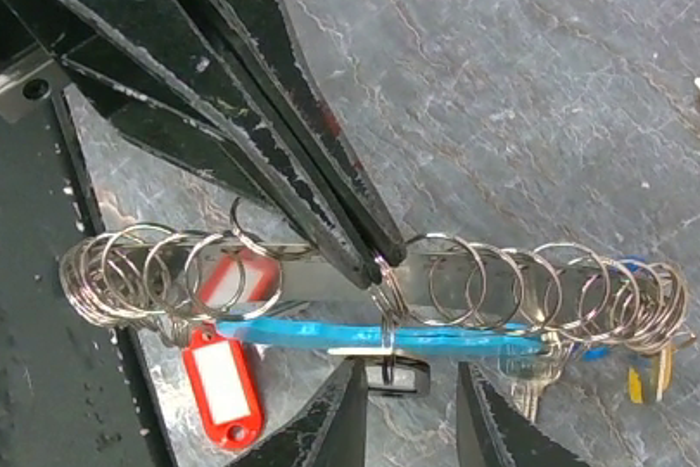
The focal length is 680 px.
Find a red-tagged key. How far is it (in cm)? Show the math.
Location: (225, 386)
Edges: (193, 397), (255, 378)
Span in pixels = √((255 - 193)² + (397 - 378)²) = 65 px
Physical span ≈ 2.4 cm
Depth = focal length × physical span / span in pixels = 680 × 2.4 / 65 = 25.1 cm
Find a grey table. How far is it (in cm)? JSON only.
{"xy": [562, 40], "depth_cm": 30.2}
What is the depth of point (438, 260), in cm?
15.1
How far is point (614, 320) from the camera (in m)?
0.165
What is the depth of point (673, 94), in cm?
29.1
